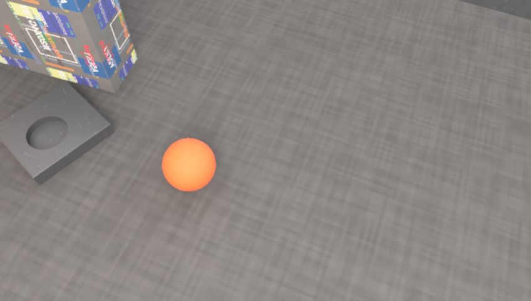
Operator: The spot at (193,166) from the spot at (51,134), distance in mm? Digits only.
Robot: 134
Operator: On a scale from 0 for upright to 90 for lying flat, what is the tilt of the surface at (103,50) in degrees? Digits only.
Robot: 0
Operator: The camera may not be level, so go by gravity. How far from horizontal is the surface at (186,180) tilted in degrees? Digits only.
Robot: 65
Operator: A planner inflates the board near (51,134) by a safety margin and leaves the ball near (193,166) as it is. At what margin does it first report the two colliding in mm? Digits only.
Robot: 61
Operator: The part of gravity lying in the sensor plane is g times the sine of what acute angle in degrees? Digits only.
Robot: 31
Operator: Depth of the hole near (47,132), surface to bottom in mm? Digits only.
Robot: 7
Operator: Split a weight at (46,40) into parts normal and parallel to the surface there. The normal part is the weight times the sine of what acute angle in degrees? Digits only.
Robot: 0
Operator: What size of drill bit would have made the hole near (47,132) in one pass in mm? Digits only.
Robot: 32
